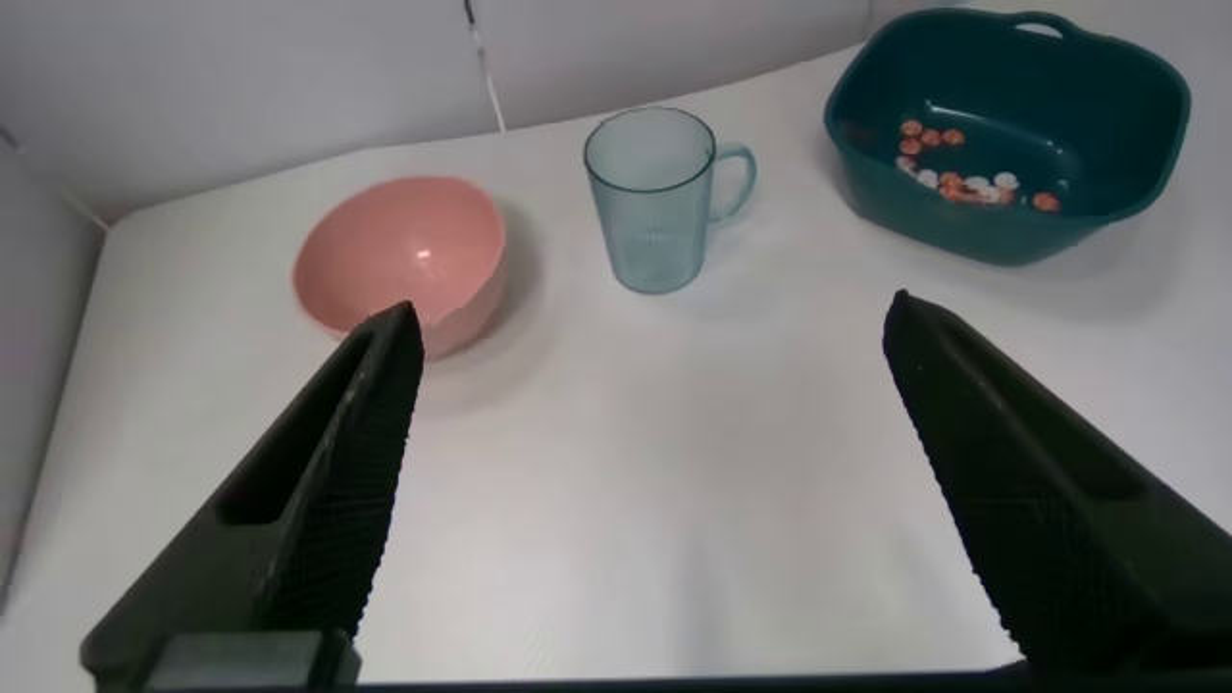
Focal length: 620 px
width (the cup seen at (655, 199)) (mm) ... 80
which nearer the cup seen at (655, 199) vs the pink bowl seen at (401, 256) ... cup
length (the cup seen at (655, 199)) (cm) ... 12.3
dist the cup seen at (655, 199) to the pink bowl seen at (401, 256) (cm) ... 22.3
